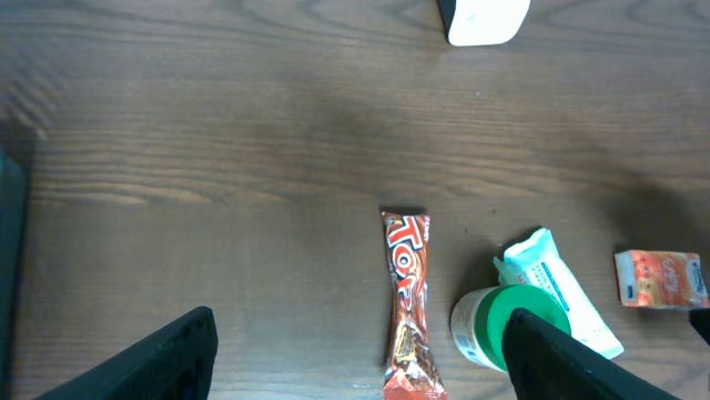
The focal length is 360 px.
Taken left-right from the claw, the crinkly packet at x=413, y=381 is located 0.045 m to the right.
The approach depth from the fingertips to the crinkly packet at x=413, y=381 is about 0.126 m.
